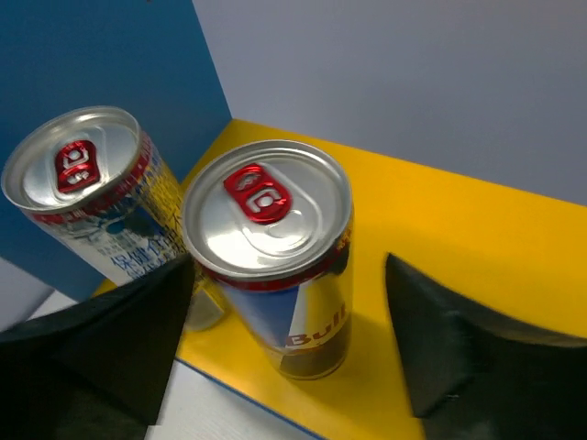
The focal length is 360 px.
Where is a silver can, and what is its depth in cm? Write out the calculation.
Position in the image: (88, 176)
Edges: (47, 231), (160, 158)
Apparent size = sqrt((160 - 47)**2 + (231 - 158)**2) = 135 px
Actual size ~ 4.6 cm
Depth = focal length * actual size / apparent size = 360 * 4.6 / 135 = 12.3 cm
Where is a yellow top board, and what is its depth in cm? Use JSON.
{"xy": [506, 247], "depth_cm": 22.7}
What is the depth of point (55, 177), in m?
0.123
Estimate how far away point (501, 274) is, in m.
0.217
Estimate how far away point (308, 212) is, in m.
0.107
